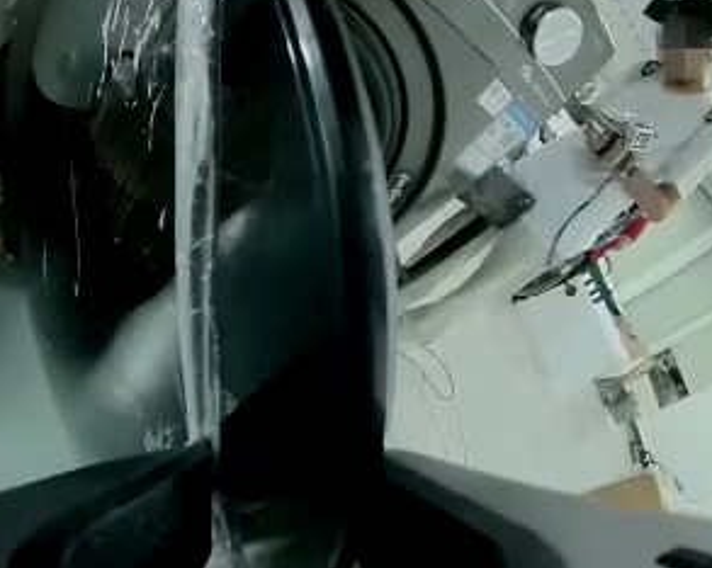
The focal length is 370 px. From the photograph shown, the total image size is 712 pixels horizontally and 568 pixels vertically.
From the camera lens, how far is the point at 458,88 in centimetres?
38.3

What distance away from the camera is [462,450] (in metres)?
1.79

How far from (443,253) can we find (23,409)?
1.31m

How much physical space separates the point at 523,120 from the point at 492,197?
0.72 meters

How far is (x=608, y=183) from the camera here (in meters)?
1.03

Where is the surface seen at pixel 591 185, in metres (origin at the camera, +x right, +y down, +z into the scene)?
(0.744, -0.296, 1.071)

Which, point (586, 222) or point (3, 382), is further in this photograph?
point (586, 222)

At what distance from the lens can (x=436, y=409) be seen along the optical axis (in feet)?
5.83

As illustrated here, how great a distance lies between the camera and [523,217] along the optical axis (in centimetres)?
119.4

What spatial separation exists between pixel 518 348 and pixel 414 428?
150.7cm

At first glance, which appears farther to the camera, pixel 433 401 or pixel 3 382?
pixel 433 401

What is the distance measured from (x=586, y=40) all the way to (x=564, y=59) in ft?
0.15

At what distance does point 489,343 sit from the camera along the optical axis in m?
2.46

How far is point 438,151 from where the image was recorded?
0.45m

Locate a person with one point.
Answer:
(671, 117)

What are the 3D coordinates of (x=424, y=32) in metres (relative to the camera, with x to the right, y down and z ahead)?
(0.077, -0.249, 0.328)

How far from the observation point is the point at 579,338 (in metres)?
3.34

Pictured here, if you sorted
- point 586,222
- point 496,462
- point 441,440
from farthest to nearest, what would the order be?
point 496,462 > point 441,440 > point 586,222
